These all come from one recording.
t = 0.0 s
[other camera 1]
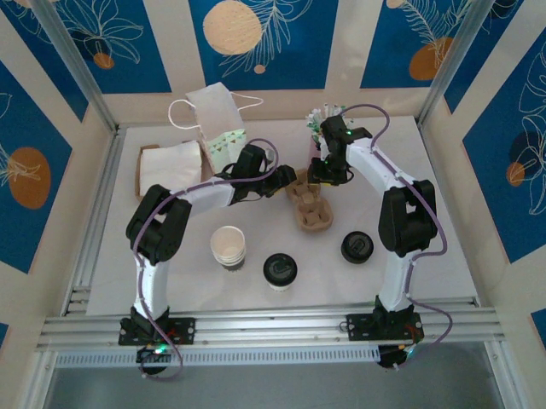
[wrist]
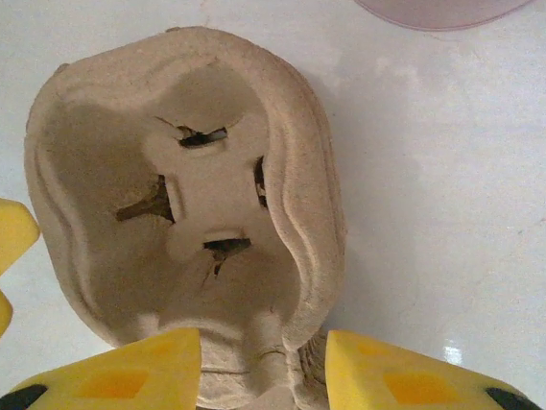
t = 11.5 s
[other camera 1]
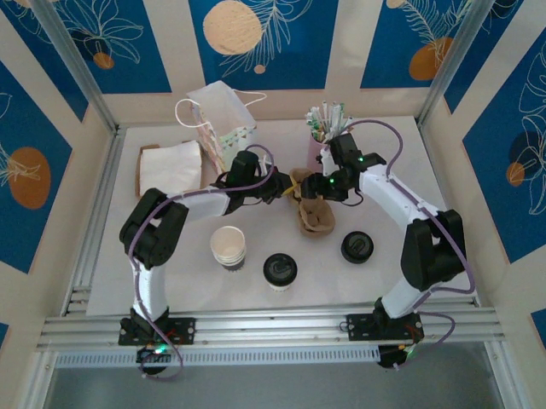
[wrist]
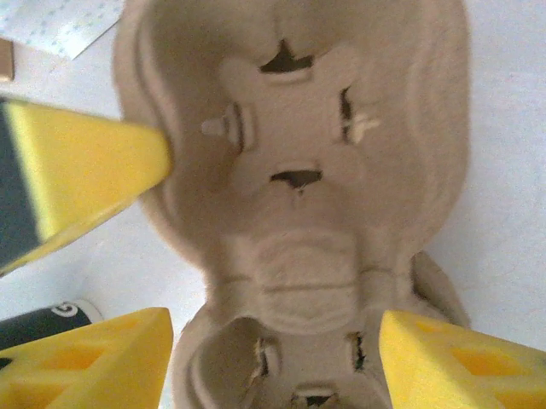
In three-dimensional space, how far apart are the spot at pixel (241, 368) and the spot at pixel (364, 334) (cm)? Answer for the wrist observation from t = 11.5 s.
6.3
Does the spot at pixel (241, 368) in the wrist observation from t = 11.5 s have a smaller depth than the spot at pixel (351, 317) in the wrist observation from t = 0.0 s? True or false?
True.
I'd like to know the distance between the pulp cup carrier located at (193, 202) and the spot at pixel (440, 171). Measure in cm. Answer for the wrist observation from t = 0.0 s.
10.6
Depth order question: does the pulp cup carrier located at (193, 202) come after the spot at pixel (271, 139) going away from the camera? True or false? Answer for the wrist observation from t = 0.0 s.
True.
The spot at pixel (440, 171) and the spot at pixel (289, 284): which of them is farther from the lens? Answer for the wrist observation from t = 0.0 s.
spot at pixel (440, 171)
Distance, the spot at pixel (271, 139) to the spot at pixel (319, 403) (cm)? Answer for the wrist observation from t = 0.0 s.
8.7
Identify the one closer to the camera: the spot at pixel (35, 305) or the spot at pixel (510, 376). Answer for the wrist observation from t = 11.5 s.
spot at pixel (510, 376)
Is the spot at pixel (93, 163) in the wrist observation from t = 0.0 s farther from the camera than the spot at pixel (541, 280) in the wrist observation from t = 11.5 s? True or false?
False.
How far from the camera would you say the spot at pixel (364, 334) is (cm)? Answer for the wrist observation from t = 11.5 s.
16.6
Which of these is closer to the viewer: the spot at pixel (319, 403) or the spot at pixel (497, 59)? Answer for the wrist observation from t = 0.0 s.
spot at pixel (319, 403)
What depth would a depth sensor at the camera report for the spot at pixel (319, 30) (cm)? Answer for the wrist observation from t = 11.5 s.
13.0
